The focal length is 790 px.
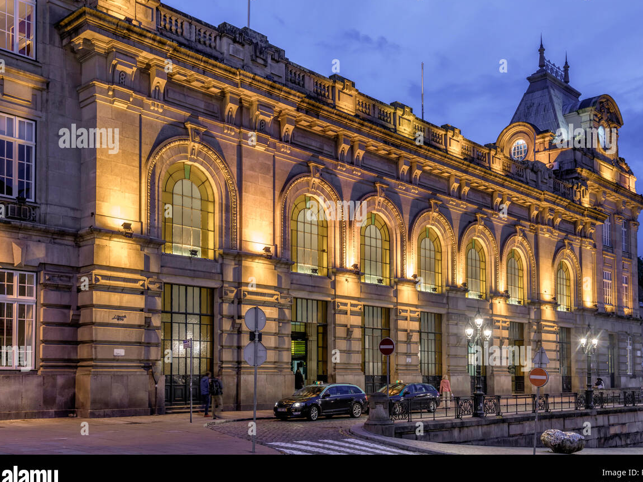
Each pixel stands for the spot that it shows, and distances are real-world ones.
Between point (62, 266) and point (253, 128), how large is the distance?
35.7 ft

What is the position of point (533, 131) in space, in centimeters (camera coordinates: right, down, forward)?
(1711, -886, 6343)

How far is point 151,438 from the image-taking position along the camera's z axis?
21.0 metres

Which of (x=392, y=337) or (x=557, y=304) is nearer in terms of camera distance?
(x=392, y=337)

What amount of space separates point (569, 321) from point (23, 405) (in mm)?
42339

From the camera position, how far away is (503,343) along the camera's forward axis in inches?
1971

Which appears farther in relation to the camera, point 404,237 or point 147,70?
point 404,237

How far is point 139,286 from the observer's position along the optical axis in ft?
96.2

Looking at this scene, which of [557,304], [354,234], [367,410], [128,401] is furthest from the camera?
[557,304]

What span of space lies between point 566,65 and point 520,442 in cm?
5152

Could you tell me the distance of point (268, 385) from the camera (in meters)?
33.6

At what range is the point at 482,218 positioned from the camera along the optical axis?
161 ft

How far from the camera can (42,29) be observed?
1131 inches

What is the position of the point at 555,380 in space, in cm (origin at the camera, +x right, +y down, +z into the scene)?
(1630, 972, 5486)

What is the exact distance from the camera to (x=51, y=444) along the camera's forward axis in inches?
737

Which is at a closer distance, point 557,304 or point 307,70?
point 307,70

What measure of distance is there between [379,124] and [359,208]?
4648 millimetres

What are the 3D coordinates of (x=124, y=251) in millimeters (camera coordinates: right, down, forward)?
(-7172, 375, 28863)

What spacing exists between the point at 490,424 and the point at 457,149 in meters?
21.3

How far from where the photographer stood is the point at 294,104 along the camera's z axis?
36256 millimetres

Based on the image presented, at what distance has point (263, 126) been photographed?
35.4m

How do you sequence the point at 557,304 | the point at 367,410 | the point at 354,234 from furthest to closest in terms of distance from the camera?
1. the point at 557,304
2. the point at 354,234
3. the point at 367,410

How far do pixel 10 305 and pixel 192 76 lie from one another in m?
11.5
